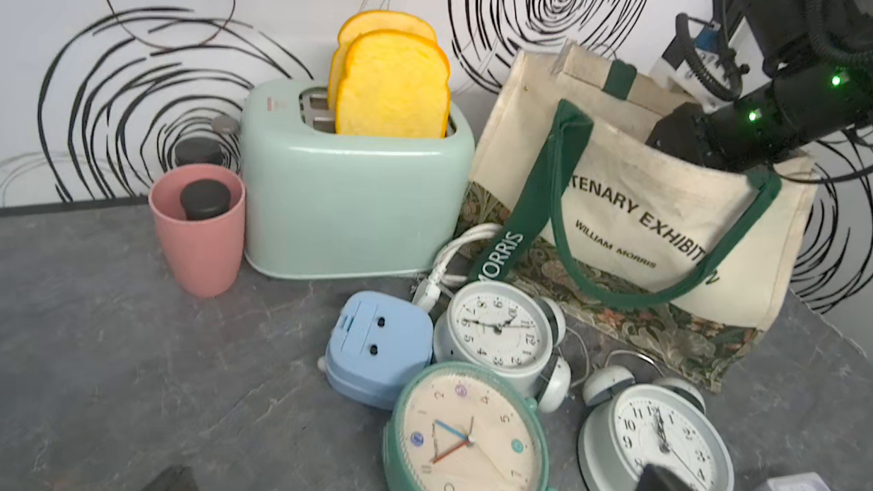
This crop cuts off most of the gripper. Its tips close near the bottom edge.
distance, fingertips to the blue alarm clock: 32.8 centimetres
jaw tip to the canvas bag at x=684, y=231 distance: 37.4 centimetres
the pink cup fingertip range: 37.0 centimetres
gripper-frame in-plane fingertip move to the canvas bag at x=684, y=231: right: 22.2 centimetres; down: 10.2 centimetres
